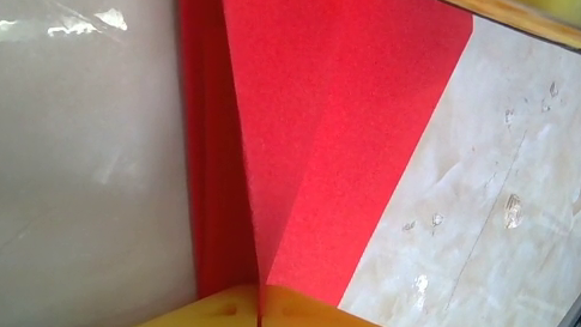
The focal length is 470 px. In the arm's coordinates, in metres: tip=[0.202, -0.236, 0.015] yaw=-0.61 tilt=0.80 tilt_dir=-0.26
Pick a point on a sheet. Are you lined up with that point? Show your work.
Sheet: at (337, 146)
Going straight down, the gripper lands at: (248, 301)
Error right in the picture ~ 0.025 m
Error up in the picture ~ 0.029 m
Picture right, in the arm's axes = (cos(yaw), sin(yaw)) = (cos(-0.61), sin(-0.61)) = (0.820, -0.573)
Picture up, in the arm's axes = (-sin(yaw), cos(yaw)) = (0.573, 0.820)
Move = error right * picture right + error up * picture up = 0.025 * (0.820, -0.573) + 0.029 * (0.573, 0.820) = (0.037, 0.009) m
Target = tip + move = (0.202, -0.236) + (0.037, 0.009) = (0.239, -0.227) m
Distance to move = sqrt(0.037**2 + 0.009**2) = 0.038 m
Lined up (within 0.02 m)? 0.038 >= 0.02, so no
